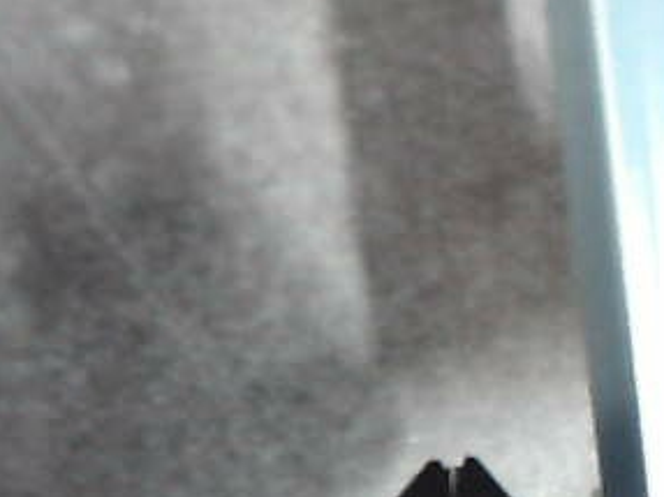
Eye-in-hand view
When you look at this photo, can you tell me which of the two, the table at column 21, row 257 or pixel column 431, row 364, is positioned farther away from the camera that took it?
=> Pixel column 431, row 364
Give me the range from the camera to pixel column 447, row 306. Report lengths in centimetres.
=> ~14.0 cm
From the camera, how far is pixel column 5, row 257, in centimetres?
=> ~10.4 cm
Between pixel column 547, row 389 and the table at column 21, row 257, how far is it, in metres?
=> ~0.080 m
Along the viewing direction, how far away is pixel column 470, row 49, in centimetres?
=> ~14.2 cm
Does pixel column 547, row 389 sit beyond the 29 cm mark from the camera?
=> Nope
